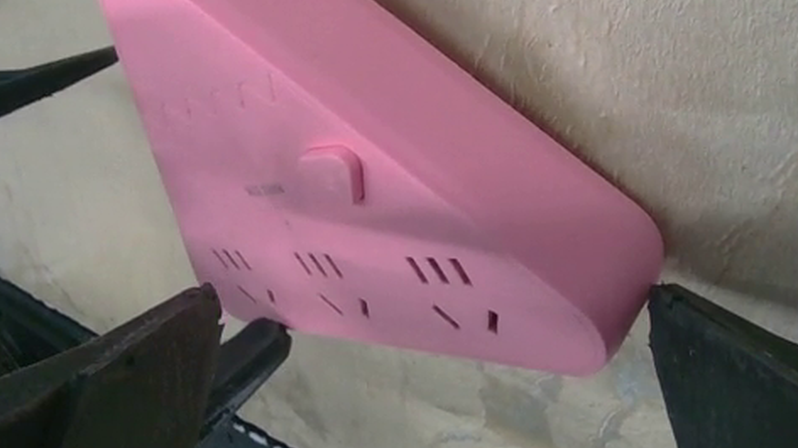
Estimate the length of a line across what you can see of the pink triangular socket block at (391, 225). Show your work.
Actual size ≈ 12.7 cm
Edges: (102, 1), (580, 372)
Size in the image = √((580 - 102)² + (372 - 1)²) = 605 px
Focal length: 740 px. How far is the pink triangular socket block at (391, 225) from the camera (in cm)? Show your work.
Depth = focal length × actual size / size in the image = 740 × 12.7 / 605 = 15.5 cm
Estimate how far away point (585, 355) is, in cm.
14.0
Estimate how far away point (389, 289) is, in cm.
16.6
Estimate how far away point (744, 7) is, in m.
0.125
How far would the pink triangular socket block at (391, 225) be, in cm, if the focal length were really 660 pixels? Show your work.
Depth = focal length × actual size / size in the image = 660 × 12.7 / 605 = 13.9 cm
